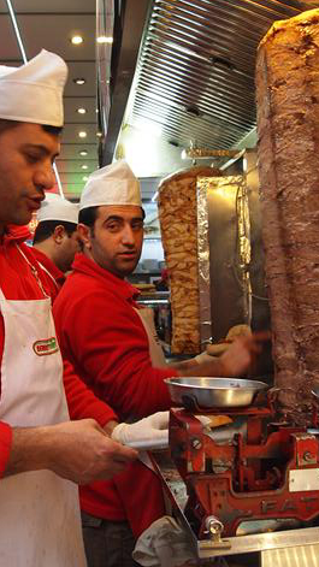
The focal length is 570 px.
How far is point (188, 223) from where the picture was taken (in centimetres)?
407

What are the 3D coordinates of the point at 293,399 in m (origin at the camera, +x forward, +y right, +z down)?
(2.03, 0.47, 0.40)

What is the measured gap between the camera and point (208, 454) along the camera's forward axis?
119cm

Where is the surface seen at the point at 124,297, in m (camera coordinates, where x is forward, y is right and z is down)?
(2.51, -0.15, 0.06)

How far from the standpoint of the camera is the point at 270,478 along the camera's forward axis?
1217mm

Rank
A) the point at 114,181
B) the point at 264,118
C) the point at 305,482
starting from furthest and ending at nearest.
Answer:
the point at 114,181 → the point at 264,118 → the point at 305,482

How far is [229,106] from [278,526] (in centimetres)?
238

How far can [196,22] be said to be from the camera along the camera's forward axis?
2.10 meters

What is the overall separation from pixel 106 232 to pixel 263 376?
0.99m

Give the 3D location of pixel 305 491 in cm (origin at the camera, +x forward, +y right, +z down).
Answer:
(117, 29, 42)

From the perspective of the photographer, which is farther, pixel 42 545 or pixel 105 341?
pixel 105 341

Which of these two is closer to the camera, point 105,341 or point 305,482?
point 305,482

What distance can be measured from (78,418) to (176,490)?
1.89ft

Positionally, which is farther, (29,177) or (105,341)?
(105,341)

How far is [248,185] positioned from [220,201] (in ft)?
1.23

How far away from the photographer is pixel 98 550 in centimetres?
229

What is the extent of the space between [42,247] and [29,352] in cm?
281

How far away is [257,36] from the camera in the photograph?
86.2 inches

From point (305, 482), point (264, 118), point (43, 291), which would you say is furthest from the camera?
point (264, 118)

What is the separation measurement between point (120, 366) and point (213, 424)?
52 cm

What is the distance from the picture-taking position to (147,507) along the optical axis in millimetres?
2152

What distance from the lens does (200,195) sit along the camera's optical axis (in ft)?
11.9

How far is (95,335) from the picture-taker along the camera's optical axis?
2.31 metres
